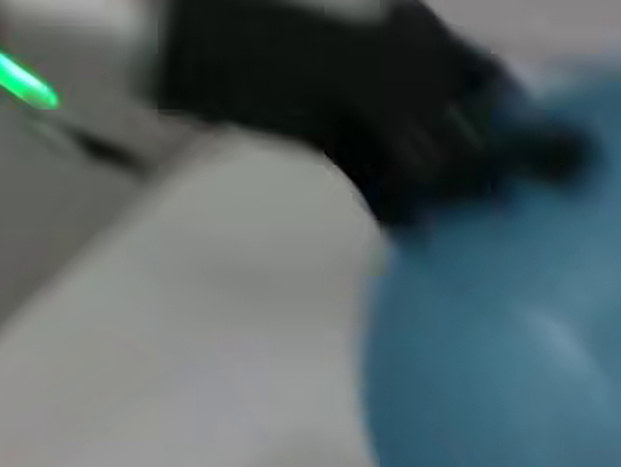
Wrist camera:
I want to know how far the spot at (103, 327) is from the spot at (130, 268). Answer in inches. -> 2
For this image, determine the depth of the spot at (45, 407). Answer in inches. -> 26
Which is farther out, the spot at (255, 322) or the spot at (130, 268)? -> spot at (130, 268)
